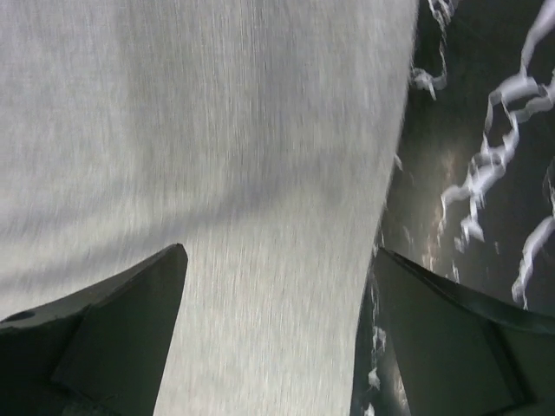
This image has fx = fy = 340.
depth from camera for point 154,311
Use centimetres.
11.6 centimetres
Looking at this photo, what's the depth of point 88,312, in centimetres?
7.9 centimetres
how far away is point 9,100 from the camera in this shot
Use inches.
6.7 inches
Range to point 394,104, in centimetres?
16.2 centimetres
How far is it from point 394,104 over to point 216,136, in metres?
0.088 metres
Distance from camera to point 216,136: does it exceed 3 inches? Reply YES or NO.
YES
